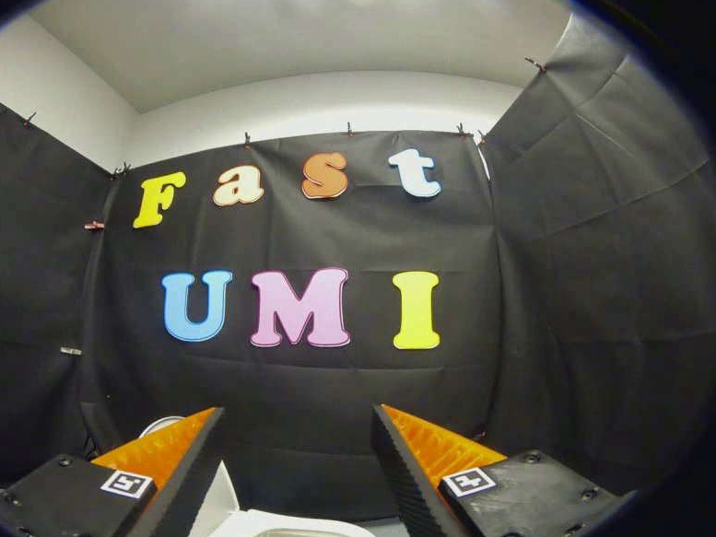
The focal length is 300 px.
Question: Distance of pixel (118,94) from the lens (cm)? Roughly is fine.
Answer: 160 centimetres

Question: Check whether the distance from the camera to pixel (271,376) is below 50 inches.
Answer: yes

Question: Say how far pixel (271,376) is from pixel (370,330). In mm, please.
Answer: 380 millimetres

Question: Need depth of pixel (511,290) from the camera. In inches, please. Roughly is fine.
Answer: 39 inches

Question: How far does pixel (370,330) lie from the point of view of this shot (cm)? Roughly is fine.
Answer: 98 centimetres

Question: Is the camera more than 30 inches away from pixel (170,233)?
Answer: yes

